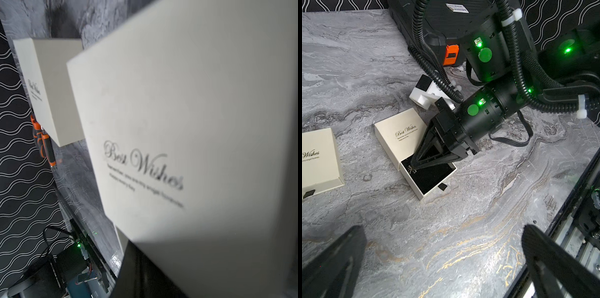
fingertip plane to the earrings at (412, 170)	16.0 cm.
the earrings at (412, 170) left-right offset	5.3 cm to the left.
